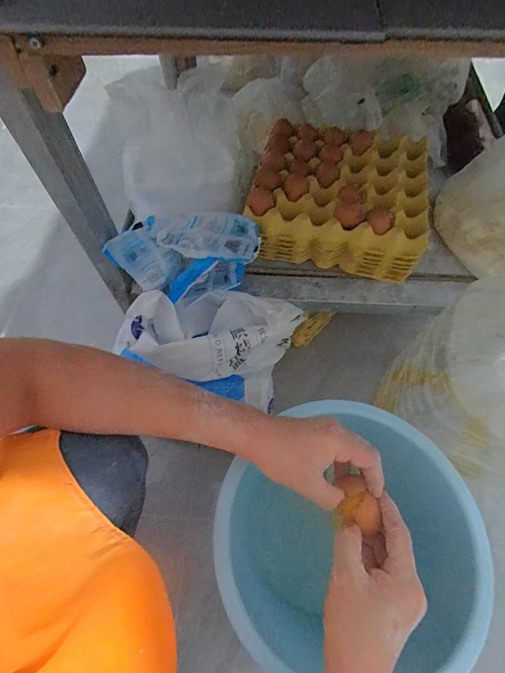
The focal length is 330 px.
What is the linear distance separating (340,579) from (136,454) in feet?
0.743

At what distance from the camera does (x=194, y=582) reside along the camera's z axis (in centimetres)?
61.6

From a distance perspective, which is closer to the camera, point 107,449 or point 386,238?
point 107,449

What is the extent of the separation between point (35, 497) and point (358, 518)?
0.305 m

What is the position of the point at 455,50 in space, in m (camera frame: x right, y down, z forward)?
(0.400, -0.563, 0.659)

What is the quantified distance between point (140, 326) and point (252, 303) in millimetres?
179

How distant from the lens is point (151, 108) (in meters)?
0.476

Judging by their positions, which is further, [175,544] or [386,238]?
[175,544]

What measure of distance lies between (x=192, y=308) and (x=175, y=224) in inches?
5.50

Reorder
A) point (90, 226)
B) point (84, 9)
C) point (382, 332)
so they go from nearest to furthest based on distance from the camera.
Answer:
point (84, 9)
point (90, 226)
point (382, 332)

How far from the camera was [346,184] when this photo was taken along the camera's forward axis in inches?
23.22

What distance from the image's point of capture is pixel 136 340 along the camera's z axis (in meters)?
0.496

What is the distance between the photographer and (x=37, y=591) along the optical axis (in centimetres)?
31.1

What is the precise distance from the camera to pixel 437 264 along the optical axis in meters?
0.639

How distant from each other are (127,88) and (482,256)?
64.2 centimetres

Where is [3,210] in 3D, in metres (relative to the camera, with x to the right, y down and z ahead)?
(-0.792, -0.401, 1.066)

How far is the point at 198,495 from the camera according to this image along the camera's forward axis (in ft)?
2.185

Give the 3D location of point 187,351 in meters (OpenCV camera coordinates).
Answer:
(-0.098, 0.022, 0.499)

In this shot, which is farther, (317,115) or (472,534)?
(317,115)

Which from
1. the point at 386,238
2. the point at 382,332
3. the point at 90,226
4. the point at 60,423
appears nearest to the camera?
the point at 60,423

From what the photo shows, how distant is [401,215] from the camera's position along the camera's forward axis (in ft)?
1.812

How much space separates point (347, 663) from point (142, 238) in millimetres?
547

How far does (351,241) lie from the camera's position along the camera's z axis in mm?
549
